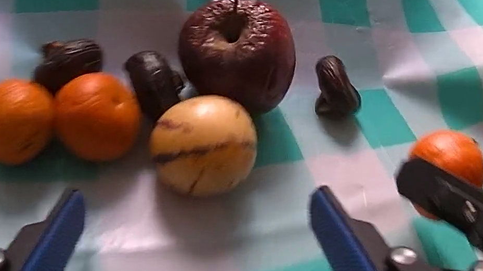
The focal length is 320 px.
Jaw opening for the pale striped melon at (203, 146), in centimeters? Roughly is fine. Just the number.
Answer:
5
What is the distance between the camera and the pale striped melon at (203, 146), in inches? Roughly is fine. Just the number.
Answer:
5
